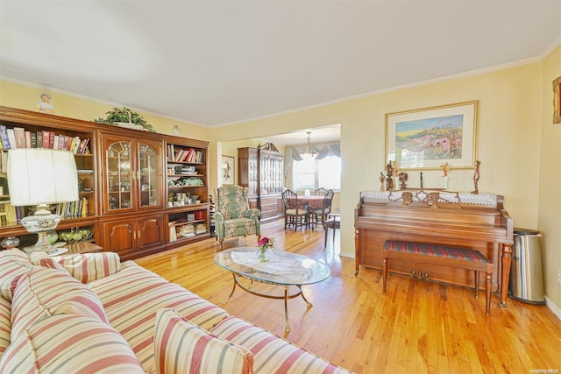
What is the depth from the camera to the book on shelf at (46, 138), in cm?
259.0
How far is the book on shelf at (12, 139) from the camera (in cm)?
236.9
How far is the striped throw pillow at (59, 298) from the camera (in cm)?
83.6
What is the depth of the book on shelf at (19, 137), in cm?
242.2
